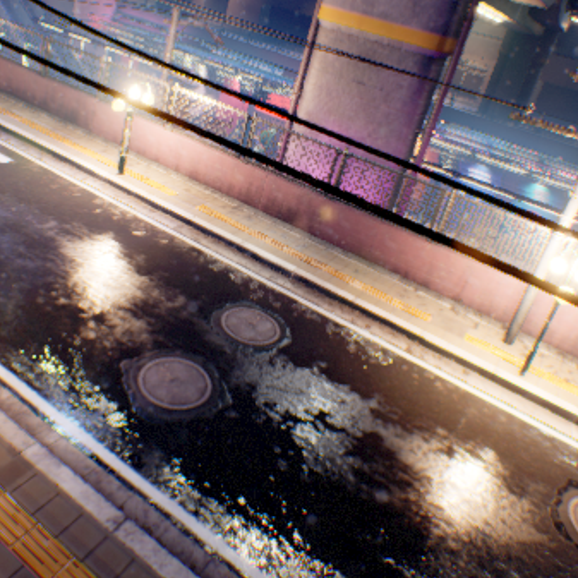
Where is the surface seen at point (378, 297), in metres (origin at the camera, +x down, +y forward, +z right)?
(0.08, 11.45, 1.79)

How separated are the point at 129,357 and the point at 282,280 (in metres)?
4.05

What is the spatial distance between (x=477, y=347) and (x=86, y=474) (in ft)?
24.0

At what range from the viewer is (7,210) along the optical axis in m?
10.9

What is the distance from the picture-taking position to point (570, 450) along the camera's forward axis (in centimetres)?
930

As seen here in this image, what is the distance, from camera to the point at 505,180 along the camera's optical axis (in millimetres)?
32399

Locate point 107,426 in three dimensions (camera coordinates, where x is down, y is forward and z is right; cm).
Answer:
(164, 710, -228)

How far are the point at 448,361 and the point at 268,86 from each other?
60.1 ft

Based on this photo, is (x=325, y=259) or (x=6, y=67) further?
(x=6, y=67)

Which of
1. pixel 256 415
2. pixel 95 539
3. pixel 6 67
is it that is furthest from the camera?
pixel 6 67

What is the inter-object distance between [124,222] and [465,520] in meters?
8.38

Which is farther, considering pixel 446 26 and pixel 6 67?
pixel 6 67

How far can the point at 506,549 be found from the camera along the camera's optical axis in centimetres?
731

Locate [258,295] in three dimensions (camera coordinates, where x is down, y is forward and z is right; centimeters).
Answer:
(5, 1068, -61)

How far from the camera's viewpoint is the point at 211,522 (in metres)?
6.44

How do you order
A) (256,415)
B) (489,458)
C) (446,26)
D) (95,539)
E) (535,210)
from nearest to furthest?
1. (95,539)
2. (256,415)
3. (489,458)
4. (446,26)
5. (535,210)

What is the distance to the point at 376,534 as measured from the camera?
6.94 meters

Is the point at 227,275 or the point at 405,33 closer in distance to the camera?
the point at 227,275

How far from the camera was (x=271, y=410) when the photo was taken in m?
8.15

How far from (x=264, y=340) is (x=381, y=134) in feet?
21.4

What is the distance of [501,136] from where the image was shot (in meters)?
31.6

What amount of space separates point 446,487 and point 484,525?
586mm

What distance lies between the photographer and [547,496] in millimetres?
8281
